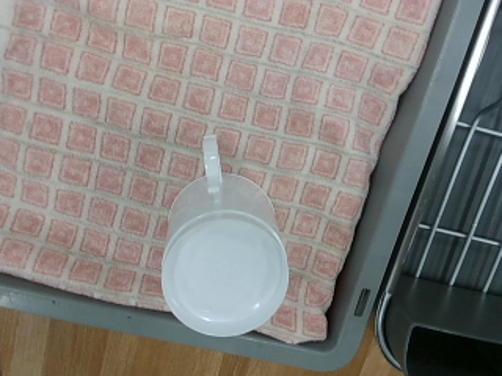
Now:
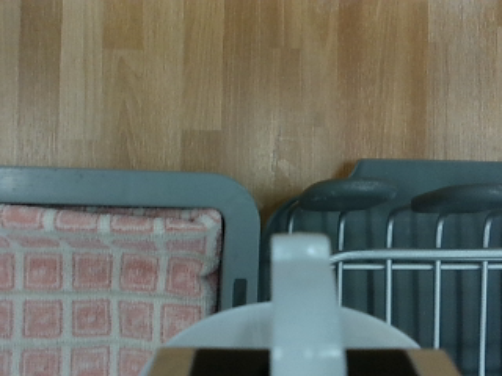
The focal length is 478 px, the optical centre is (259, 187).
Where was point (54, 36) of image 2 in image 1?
out of view
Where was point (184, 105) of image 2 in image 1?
out of view
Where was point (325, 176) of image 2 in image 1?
out of view
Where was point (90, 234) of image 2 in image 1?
out of view
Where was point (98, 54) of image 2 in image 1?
out of view
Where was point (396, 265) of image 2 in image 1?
out of view
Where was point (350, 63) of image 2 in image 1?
out of view
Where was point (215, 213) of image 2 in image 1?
out of view
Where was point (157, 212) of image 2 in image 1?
out of view
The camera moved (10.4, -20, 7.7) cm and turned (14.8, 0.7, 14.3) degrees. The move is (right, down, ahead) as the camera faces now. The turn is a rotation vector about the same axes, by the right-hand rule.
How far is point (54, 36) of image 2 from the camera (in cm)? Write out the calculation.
In image 1: out of view, so can't triangulate
Estimated depth ≈ 32.3 cm
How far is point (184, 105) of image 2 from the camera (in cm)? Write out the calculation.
In image 1: out of view, so can't triangulate
Estimated depth ≈ 33.0 cm
